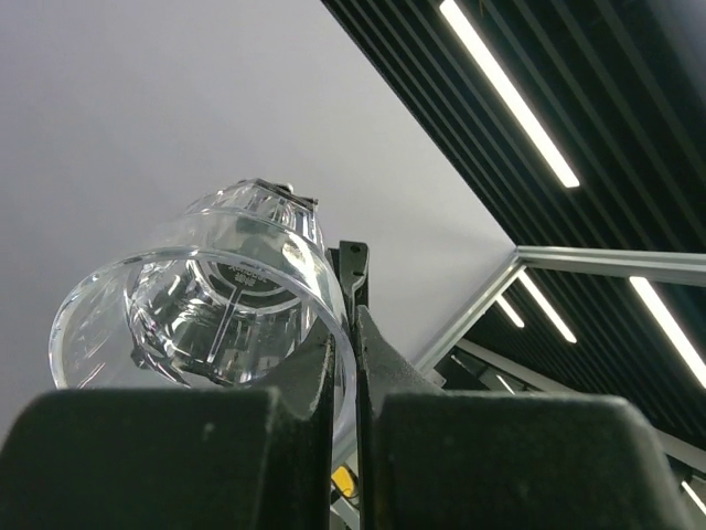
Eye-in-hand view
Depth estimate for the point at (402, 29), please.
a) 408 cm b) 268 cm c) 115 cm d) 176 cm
b
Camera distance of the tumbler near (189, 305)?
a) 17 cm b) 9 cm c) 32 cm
a
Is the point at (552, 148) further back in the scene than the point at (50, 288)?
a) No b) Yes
b
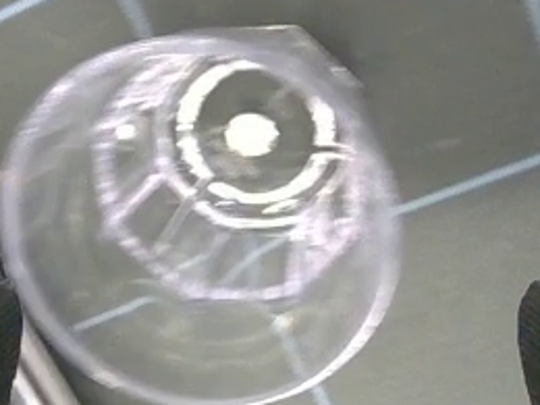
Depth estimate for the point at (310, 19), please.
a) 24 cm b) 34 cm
a
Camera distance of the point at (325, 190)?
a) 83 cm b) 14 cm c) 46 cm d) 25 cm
d
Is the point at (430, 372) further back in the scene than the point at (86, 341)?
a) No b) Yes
b
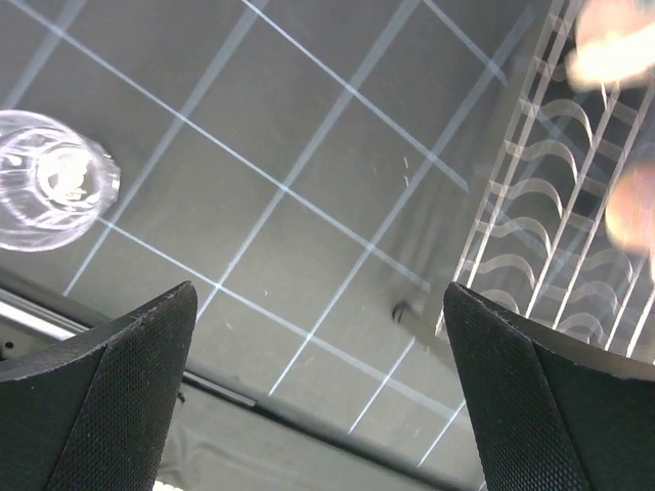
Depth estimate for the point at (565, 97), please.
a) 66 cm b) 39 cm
b
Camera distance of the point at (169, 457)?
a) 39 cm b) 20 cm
a
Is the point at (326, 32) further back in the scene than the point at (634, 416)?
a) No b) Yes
b
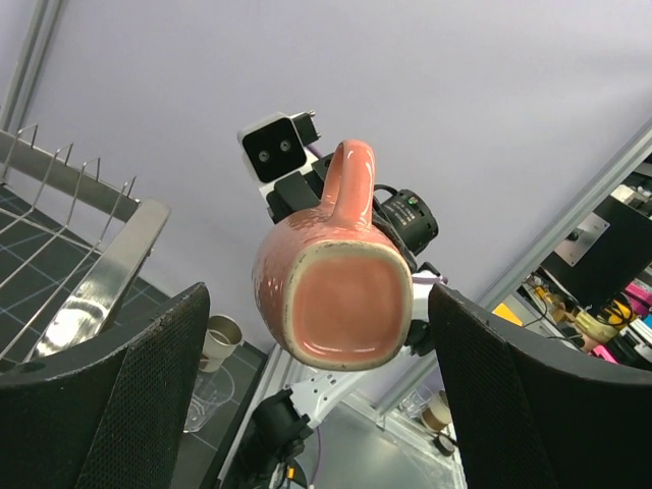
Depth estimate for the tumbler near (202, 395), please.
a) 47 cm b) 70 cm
b
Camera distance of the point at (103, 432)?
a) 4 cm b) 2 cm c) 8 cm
c
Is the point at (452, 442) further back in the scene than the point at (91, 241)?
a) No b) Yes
b
